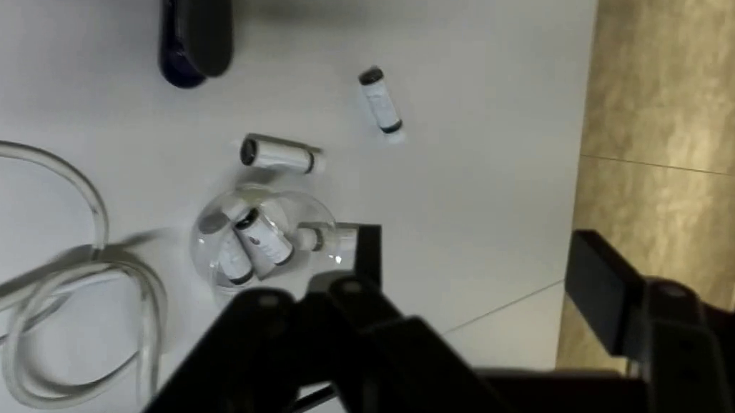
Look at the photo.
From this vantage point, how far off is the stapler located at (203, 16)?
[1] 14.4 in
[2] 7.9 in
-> [1] 14.4 in
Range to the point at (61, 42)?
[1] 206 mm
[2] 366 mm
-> [2] 366 mm
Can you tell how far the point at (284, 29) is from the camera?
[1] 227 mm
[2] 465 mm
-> [2] 465 mm
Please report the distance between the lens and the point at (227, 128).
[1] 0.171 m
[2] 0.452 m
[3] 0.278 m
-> [2] 0.452 m
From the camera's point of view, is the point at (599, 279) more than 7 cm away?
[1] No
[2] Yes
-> [2] Yes
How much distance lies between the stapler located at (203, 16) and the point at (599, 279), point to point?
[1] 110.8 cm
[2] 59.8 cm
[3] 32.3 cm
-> [3] 32.3 cm
